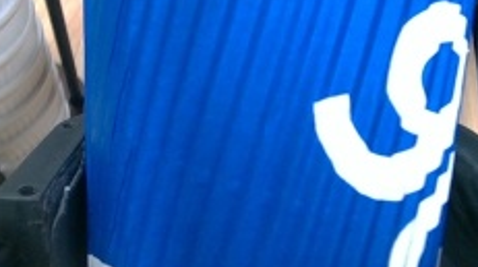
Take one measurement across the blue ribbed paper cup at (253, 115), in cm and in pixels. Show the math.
Real size ≈ 5.4 cm
Opposite edges: (85, 115), (456, 115)
Size in pixels = 456 - 85 = 371 px
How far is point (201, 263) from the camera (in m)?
0.061
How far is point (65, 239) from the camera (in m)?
0.073
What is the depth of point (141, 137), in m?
0.061
